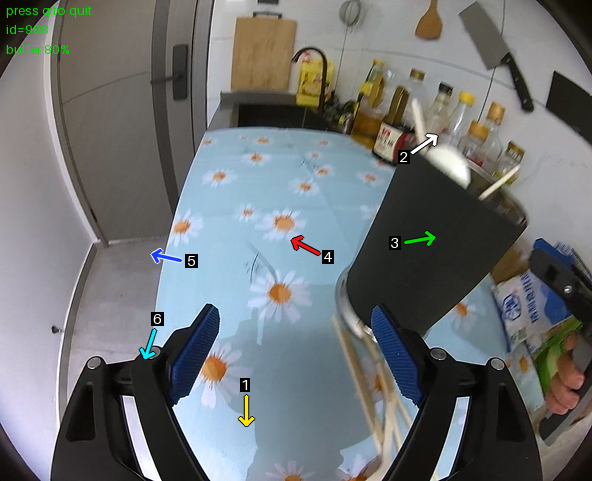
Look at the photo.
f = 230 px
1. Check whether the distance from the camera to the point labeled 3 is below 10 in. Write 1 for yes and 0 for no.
1
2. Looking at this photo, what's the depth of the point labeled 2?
Approximately 14.7 in.
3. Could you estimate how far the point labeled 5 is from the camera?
Approximately 49.8 in.
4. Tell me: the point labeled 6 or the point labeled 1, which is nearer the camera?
The point labeled 6.
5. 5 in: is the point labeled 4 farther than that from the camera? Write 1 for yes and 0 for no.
1
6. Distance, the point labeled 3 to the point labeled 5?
Approximately 60.3 in.
